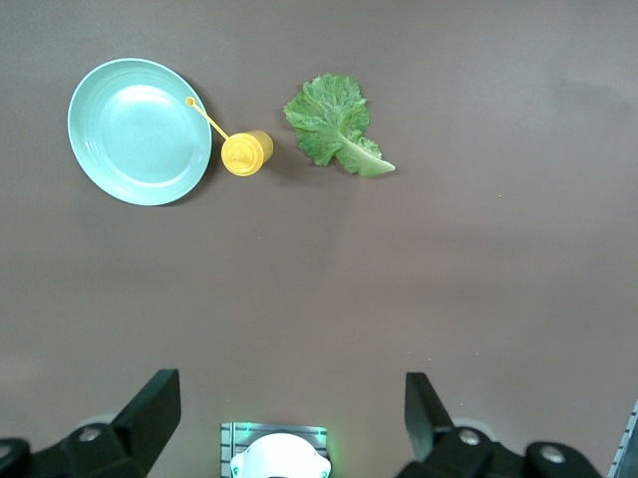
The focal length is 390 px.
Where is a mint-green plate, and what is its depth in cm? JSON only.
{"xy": [140, 129], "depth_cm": 55.3}
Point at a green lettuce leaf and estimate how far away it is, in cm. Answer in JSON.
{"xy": [335, 125], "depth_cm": 53.9}
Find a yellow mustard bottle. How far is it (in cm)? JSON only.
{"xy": [244, 153], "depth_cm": 42.3}
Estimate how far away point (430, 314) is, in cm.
65.1
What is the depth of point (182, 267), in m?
0.621
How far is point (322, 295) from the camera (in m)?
0.638
